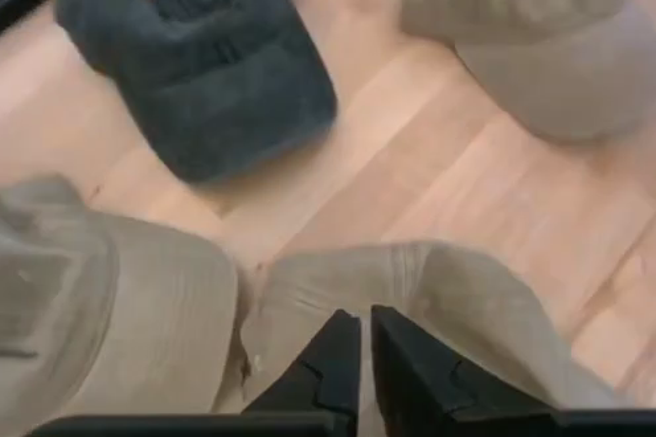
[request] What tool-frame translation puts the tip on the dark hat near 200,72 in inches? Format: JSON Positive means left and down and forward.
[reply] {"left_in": 3.8, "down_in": -2.6, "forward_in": 8.9}
